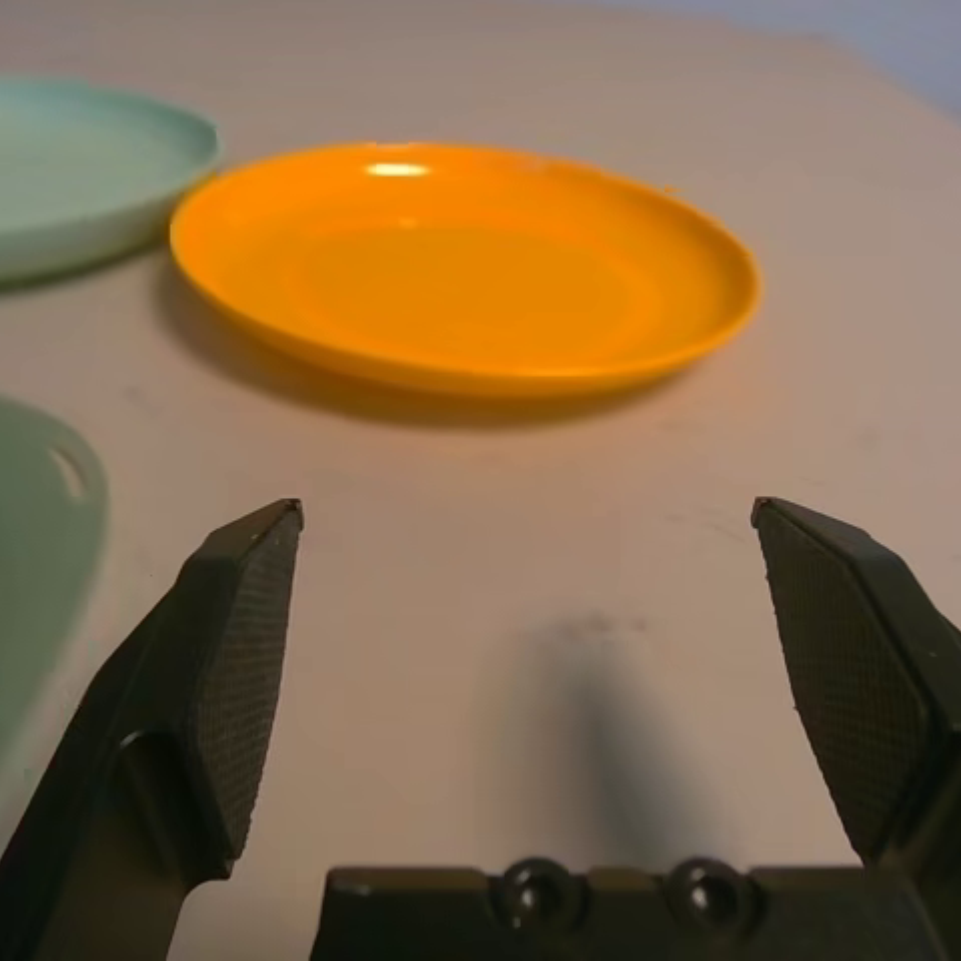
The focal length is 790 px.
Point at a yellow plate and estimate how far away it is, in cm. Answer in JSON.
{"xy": [483, 271], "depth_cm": 27.9}
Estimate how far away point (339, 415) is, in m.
0.21
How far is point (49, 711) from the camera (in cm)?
13.9
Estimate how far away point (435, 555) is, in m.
0.18
